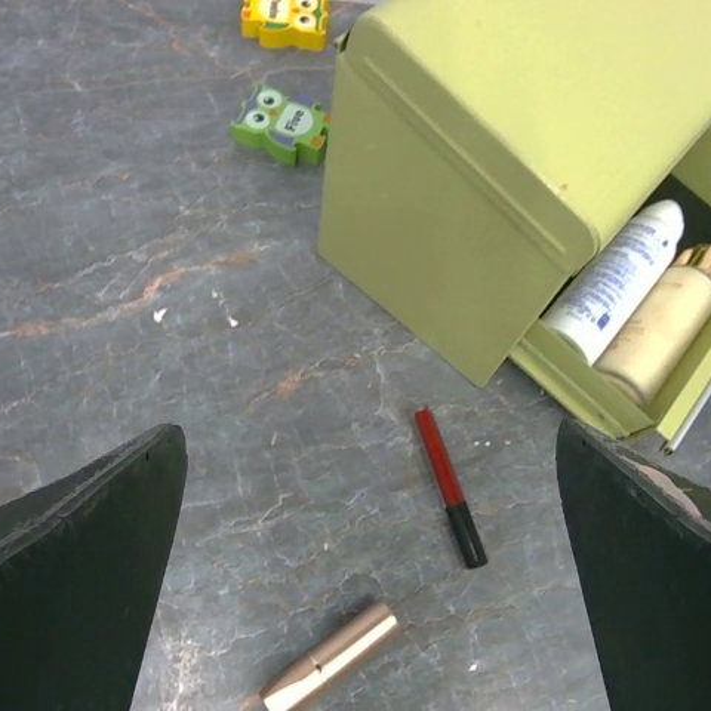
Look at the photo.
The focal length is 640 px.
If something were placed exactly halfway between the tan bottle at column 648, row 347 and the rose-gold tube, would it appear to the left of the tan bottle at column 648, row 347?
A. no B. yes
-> B. yes
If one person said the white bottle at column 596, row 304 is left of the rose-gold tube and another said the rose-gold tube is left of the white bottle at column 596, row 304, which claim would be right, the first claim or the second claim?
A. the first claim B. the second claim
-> B. the second claim
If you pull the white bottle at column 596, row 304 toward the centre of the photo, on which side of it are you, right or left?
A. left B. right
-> A. left
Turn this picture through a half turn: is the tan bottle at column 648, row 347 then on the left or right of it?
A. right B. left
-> B. left
